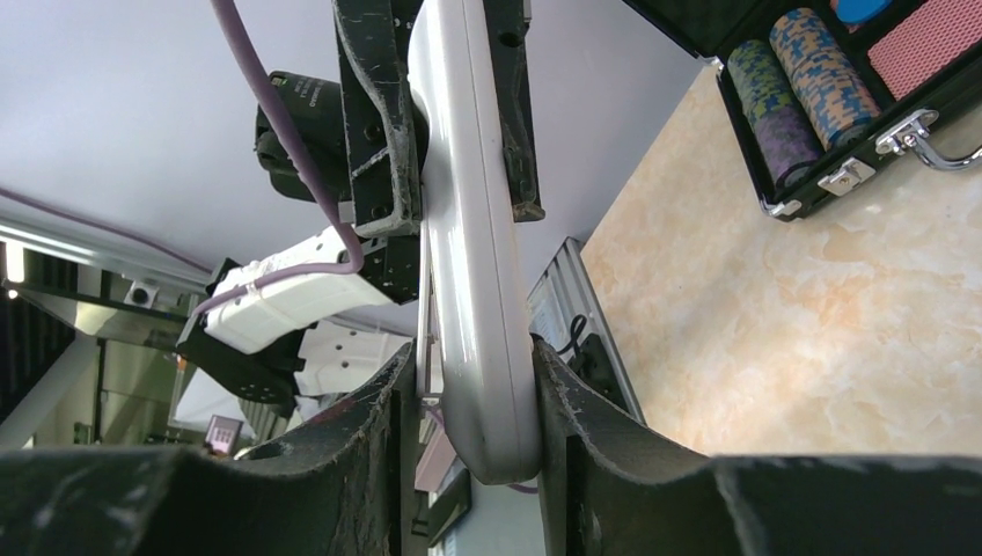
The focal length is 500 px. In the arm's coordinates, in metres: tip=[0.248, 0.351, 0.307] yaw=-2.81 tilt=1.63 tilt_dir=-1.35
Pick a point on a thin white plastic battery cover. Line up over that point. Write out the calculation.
Thin white plastic battery cover: pixel (482, 317)
Spot straight below the gripper: right of the picture
Offset right in the picture ≈ 0.030 m, after correcting for the viewing angle (in raw pixels, the point is left of the landing spot)
Offset up in the picture ≈ -0.018 m
Picture right, in the arm's axes = (cos(yaw), sin(yaw)) = (cos(-2.81), sin(-2.81)) = (-0.946, -0.326)
Picture up, in the arm's axes = (-sin(yaw), cos(yaw)) = (0.326, -0.946)
Move = offset right · picture right + offset up · picture up = 0.030 · (-0.946, -0.326) + (-0.018) · (0.326, -0.946) = (-0.034, 0.007) m
Target = tip + move = (0.248, 0.351) + (-0.034, 0.007) = (0.214, 0.358) m
Distance to move = √((-0.034)² + 0.007²) = 0.035 m
Already lined up (within 0.02 m)? 0.035 ≥ 0.02, so no
